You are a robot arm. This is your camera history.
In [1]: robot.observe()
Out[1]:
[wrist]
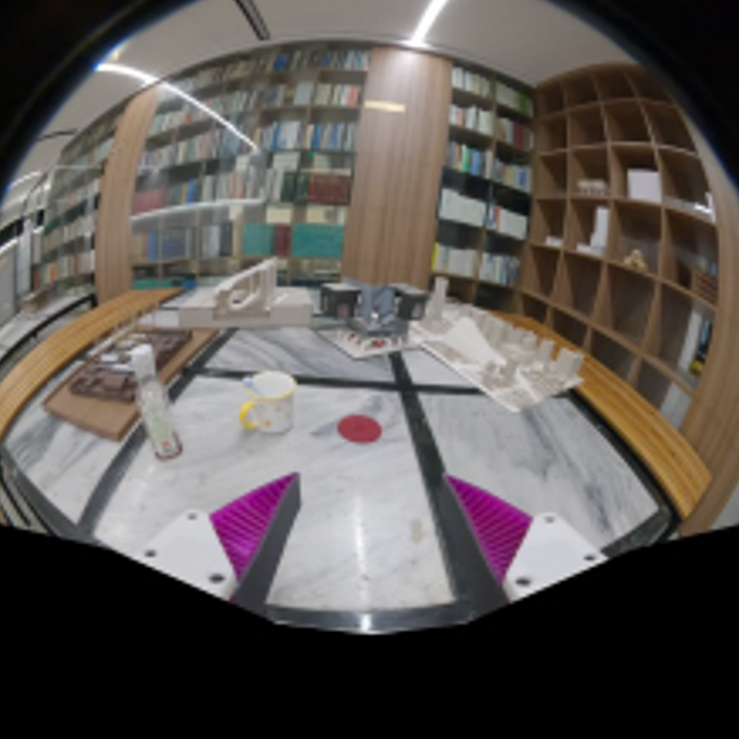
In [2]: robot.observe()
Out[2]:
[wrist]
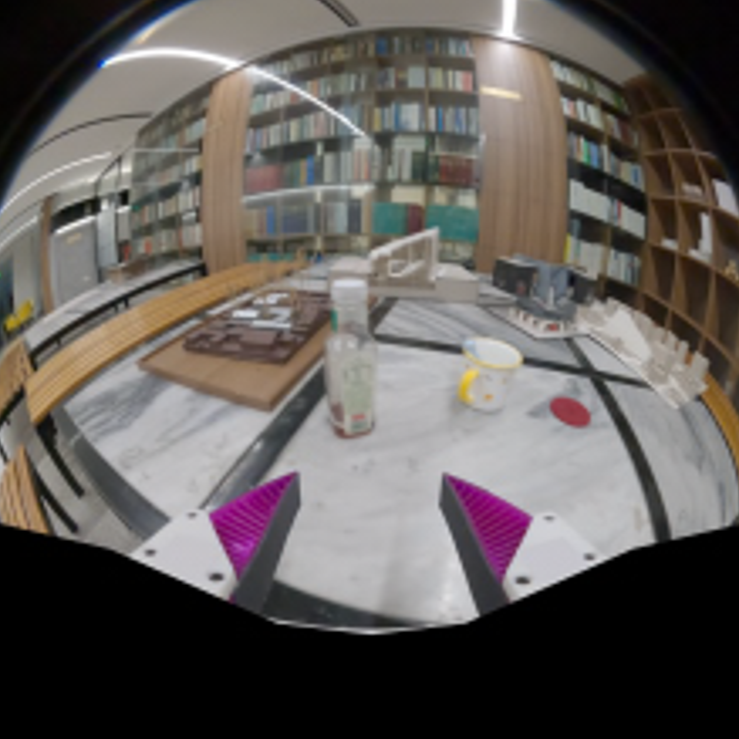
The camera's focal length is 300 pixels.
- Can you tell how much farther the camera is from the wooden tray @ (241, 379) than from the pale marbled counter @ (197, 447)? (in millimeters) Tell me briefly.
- The wooden tray @ (241, 379) is farther by 147 mm.
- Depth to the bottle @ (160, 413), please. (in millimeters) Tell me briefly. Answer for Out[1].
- Somewhere near 394 mm.
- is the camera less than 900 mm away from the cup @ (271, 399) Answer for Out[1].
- Yes.
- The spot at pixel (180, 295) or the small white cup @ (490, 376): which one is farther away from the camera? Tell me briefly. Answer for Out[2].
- The spot at pixel (180, 295) is the more distant one.
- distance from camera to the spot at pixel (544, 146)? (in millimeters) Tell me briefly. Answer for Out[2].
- 1507 mm from the camera.
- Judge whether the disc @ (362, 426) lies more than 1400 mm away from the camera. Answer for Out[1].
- No.
